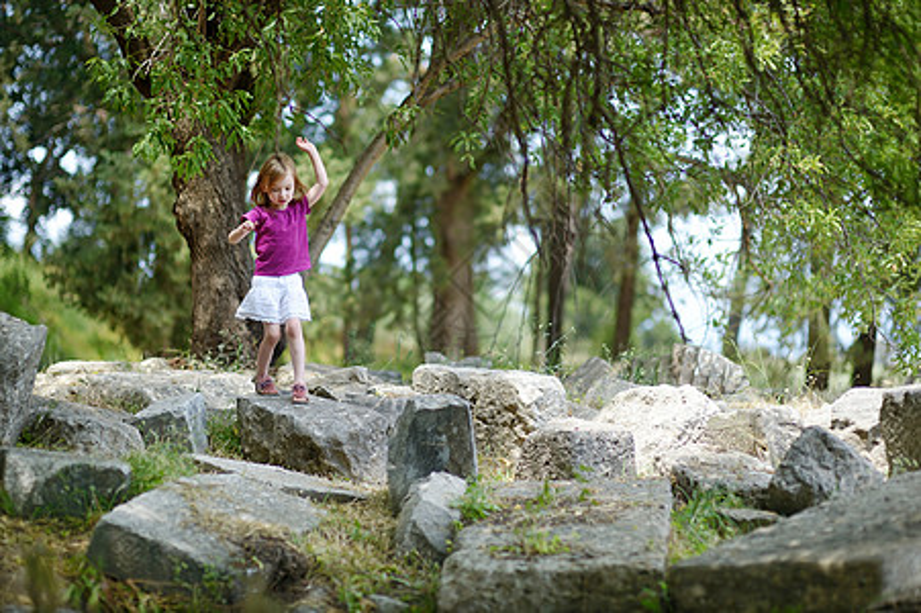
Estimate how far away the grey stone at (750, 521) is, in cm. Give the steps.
Endpoints: (720, 517), (782, 518)
Real span ≈ 29.5 cm
Span in the image = √((782 − 720)² + (518 − 517)²) = 62 px
Focal length ≈ 950 px
Depth = focal length × real span / span in the image = 950 × 29.5 / 62 = 452.0 cm
